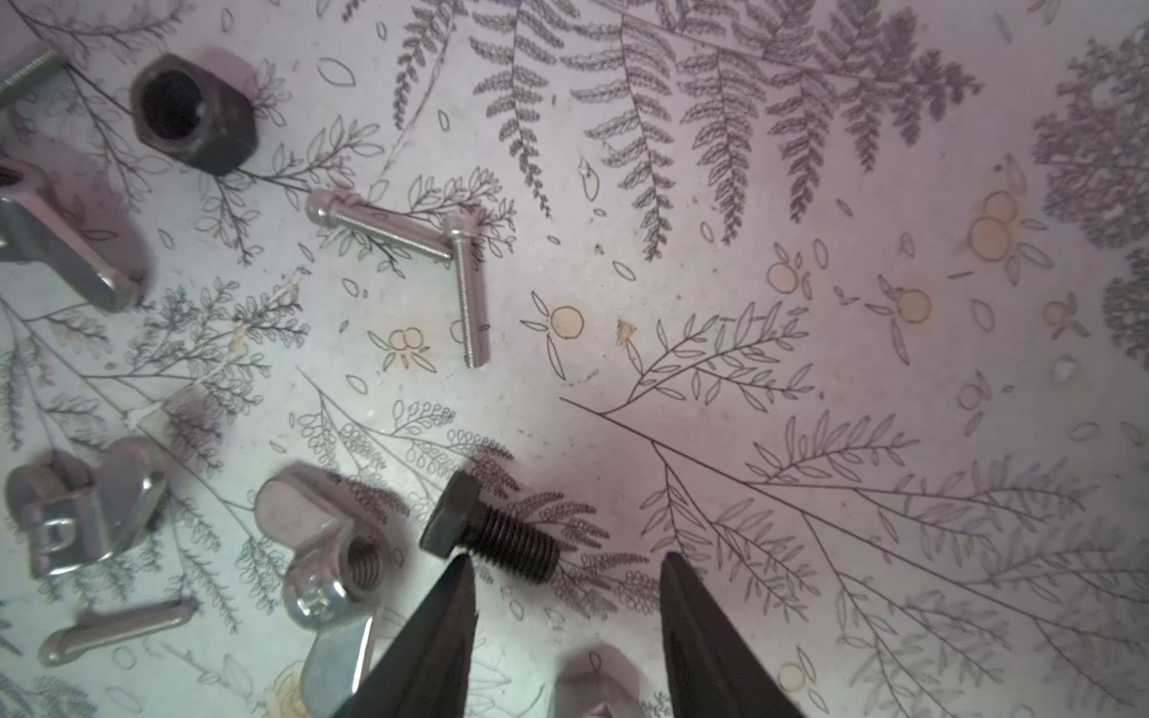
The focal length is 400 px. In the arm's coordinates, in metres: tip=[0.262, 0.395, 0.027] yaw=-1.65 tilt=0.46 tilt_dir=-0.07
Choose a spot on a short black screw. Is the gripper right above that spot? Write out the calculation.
Short black screw: pixel (491, 531)
Where the gripper would land: (570, 552)
Gap right in the picture ≈ -0.019 m
Gap up in the picture ≈ 0.011 m
Picture right, in the arm's axes = (cos(yaw), sin(yaw)) = (cos(-1.65), sin(-1.65)) = (-0.079, -0.997)
Picture up, in the arm's axes = (-sin(yaw), cos(yaw)) = (0.997, -0.079)
Move = gap right * picture right + gap up * picture up = -0.019 * (-0.079, -0.997) + 0.011 * (0.997, -0.079) = (0.012, 0.018) m
New position = tip + move = (0.262, 0.395) + (0.012, 0.018) = (0.274, 0.413) m
Distance to move = sqrt(0.012^2 + 0.018^2) = 0.022 m
Lined up (within 0.02 m)? 0.022 >= 0.02, so no
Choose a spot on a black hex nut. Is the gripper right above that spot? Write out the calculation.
Black hex nut: pixel (193, 115)
Where the gripper would land: (570, 552)
Gap right in the picture ≈ -0.097 m
Gap up in the picture ≈ 0.107 m
Picture right, in the arm's axes = (cos(yaw), sin(yaw)) = (cos(-1.65), sin(-1.65)) = (-0.079, -0.997)
Picture up, in the arm's axes = (-sin(yaw), cos(yaw)) = (0.997, -0.079)
Move = gap right * picture right + gap up * picture up = -0.097 * (-0.079, -0.997) + 0.107 * (0.997, -0.079) = (0.114, 0.088) m
New position = tip + move = (0.262, 0.395) + (0.114, 0.088) = (0.376, 0.483) m
Distance to move = sqrt(0.114^2 + 0.088^2) = 0.144 m
Lined up (within 0.02 m)? 0.144 >= 0.02, so no
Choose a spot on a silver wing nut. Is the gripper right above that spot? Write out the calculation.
Silver wing nut: pixel (330, 560)
Where the gripper would land: (570, 552)
Gap right in the picture ≈ -0.057 m
Gap up in the picture ≈ 0.006 m
Picture right, in the arm's axes = (cos(yaw), sin(yaw)) = (cos(-1.65), sin(-1.65)) = (-0.079, -0.997)
Picture up, in the arm's axes = (-sin(yaw), cos(yaw)) = (0.997, -0.079)
Move = gap right * picture right + gap up * picture up = -0.057 * (-0.079, -0.997) + 0.006 * (0.997, -0.079) = (0.010, 0.056) m
New position = tip + move = (0.262, 0.395) + (0.010, 0.056) = (0.272, 0.451) m
Distance to move = sqrt(0.010^2 + 0.056^2) = 0.057 m
Lined up (within 0.02 m)? 0.057 >= 0.02, so no
